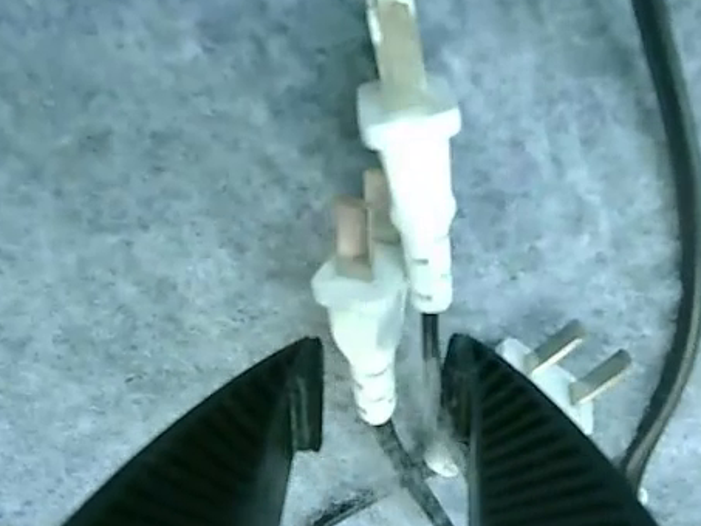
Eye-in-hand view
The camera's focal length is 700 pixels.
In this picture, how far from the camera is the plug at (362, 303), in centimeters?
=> around 11.9 centimeters
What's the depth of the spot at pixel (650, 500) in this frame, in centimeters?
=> around 17.1 centimeters
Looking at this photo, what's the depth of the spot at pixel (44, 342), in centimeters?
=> around 17.0 centimeters
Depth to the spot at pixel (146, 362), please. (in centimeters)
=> around 16.8 centimeters
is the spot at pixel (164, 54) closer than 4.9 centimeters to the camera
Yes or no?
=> no
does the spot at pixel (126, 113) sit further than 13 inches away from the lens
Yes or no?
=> no
